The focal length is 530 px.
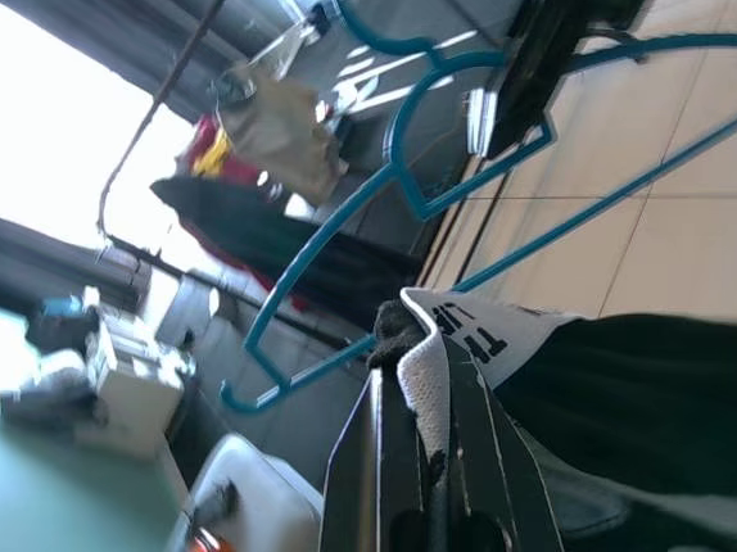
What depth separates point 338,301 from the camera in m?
0.953

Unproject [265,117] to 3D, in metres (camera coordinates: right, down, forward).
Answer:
(-0.205, -0.314, 1.035)

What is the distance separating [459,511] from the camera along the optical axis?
6.4cm

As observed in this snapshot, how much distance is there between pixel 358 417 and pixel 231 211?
900 mm

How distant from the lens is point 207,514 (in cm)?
113.4

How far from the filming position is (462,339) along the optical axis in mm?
118

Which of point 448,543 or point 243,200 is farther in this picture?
point 243,200

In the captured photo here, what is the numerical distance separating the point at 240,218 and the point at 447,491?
912 mm

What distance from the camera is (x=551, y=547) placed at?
6.2 cm

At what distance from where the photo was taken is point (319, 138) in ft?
3.524

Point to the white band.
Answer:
(475, 344)

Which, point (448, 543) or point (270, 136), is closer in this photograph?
point (448, 543)

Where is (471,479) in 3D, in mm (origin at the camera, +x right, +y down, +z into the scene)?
(13, 26, 66)

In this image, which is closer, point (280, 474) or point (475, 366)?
point (475, 366)

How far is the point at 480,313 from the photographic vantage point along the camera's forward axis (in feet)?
0.399

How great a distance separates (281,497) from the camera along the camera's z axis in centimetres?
103.1

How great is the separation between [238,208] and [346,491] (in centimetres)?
91.4

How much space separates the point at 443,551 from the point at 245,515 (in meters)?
1.140
